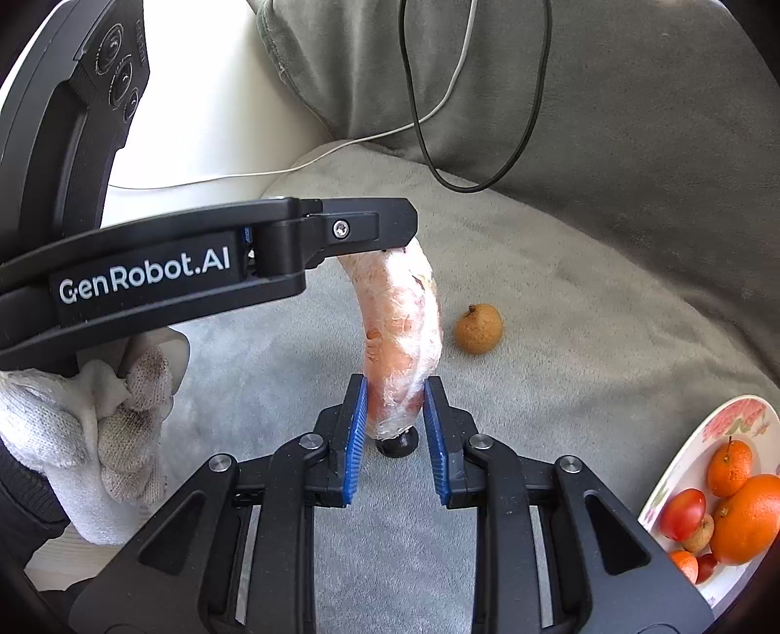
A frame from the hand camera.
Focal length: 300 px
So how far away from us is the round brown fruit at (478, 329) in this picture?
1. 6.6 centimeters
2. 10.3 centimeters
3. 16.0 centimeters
3.
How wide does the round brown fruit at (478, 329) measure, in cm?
3.1 centimeters
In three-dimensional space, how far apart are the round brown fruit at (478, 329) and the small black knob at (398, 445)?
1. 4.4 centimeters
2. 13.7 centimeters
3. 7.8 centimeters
3.
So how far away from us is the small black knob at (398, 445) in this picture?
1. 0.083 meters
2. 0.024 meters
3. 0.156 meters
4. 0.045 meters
3.
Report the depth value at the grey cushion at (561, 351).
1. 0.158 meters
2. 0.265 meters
1.
